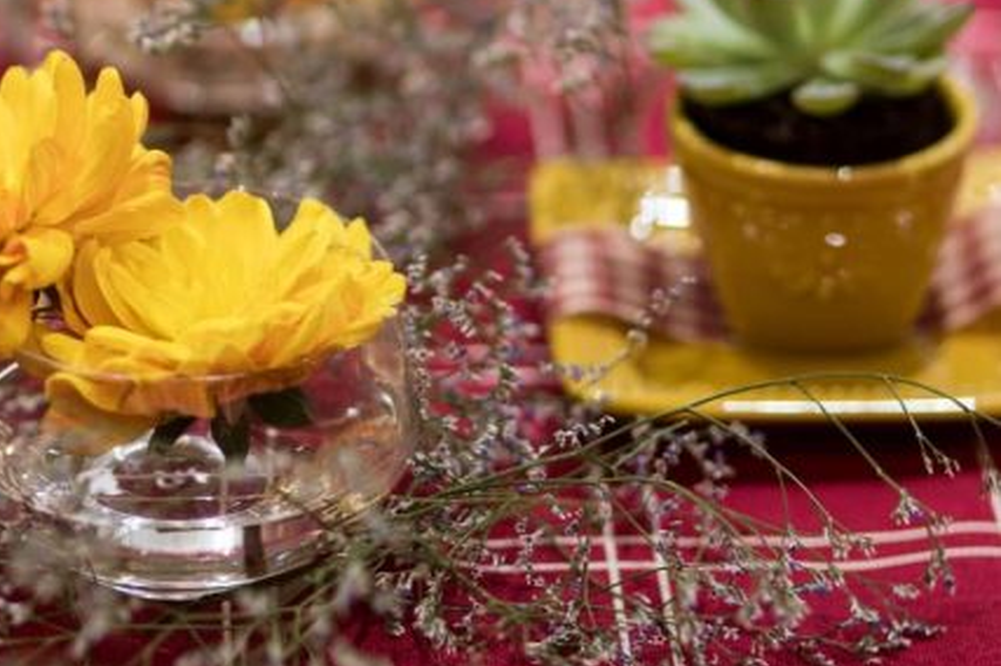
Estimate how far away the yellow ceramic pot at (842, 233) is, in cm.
137.1
